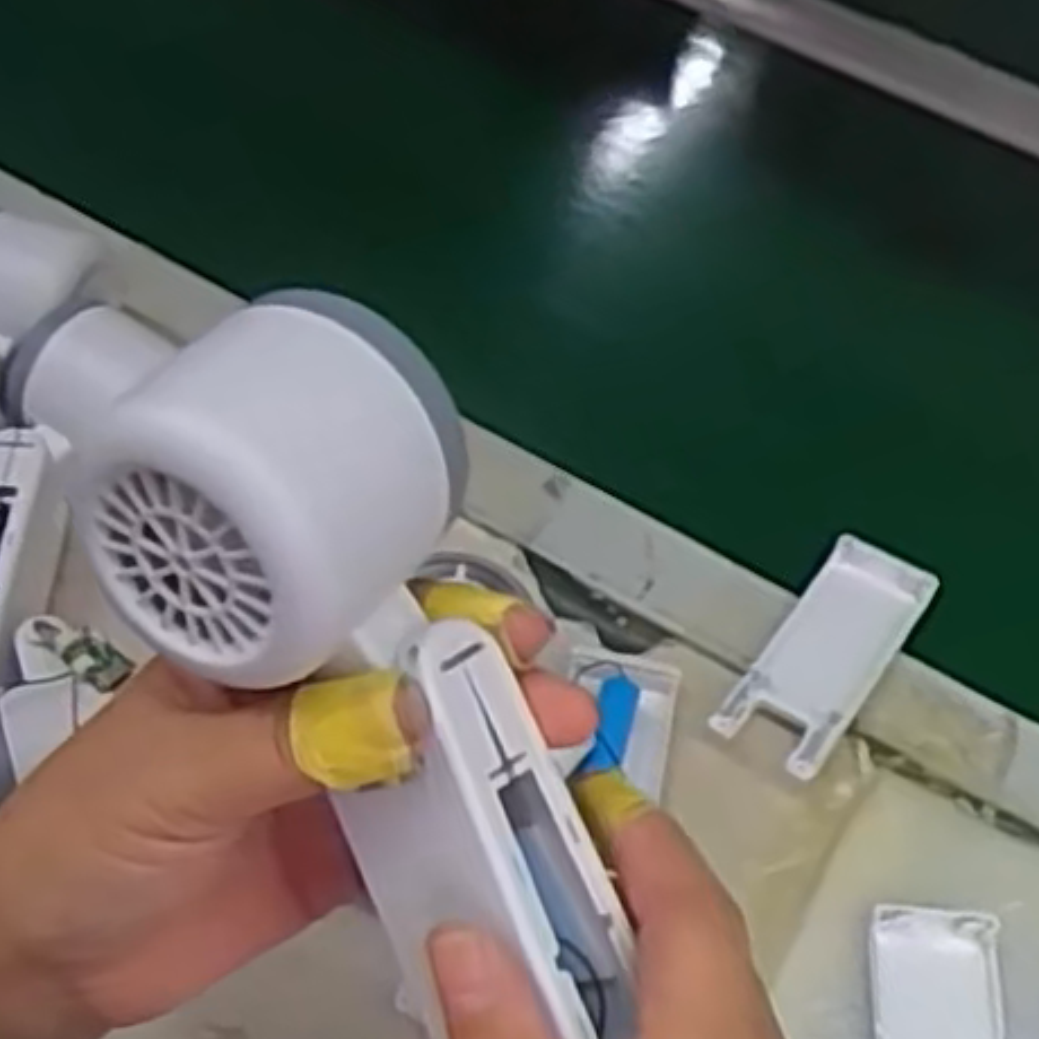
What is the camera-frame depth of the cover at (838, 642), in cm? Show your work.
Opposite edges: (927, 571), (791, 775)
Actual size across the line of sight: about 8.9 cm
Size in the image = sqrt((927 - 791)^2 + (775 - 571)^2) = 245 px
Focal length: about 1440 px
Depth = focal length * actual size / size in the image = 1440 * 8.9 / 245 = 52.3 cm
